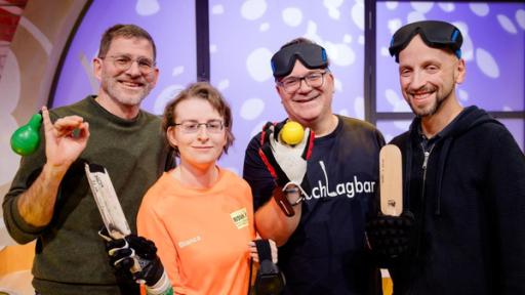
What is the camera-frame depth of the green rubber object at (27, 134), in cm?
149.6
